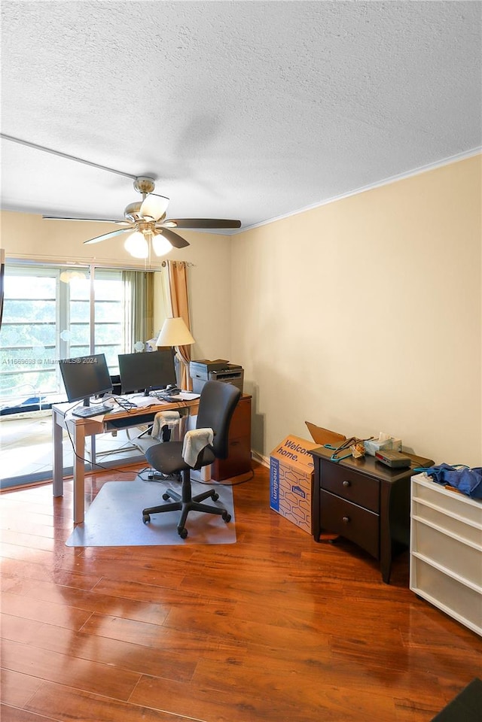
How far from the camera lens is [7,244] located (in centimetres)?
352

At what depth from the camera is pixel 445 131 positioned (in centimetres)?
205

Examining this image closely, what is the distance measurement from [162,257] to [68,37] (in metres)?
2.89

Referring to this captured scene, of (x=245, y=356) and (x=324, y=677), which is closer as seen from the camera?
(x=324, y=677)

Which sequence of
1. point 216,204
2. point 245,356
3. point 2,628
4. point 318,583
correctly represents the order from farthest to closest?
point 245,356
point 216,204
point 318,583
point 2,628

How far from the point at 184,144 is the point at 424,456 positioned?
8.17 feet

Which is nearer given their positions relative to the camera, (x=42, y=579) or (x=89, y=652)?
(x=89, y=652)

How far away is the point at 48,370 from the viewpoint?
3756 millimetres

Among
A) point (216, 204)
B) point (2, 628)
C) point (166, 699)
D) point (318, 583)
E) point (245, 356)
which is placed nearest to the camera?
point (166, 699)

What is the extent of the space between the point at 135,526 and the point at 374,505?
1758 millimetres

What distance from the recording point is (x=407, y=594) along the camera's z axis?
2.22 metres

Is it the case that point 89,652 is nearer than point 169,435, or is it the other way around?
point 89,652

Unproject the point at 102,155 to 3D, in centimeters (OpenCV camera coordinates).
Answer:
(-85, -125, 234)

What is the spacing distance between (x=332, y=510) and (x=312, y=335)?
1.54 metres

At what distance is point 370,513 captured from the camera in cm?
237

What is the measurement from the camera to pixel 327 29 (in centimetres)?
135

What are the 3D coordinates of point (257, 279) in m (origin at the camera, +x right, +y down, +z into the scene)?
(0.18, -0.89, 4.20)

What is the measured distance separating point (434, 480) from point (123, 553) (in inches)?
79.9

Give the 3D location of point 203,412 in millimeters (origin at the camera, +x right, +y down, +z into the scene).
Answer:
(-318, 440, 3270)

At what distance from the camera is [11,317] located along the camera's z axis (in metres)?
3.55

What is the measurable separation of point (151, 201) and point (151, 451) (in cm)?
186

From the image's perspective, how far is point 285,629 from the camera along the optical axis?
6.44 feet

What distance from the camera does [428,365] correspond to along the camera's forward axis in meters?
2.57
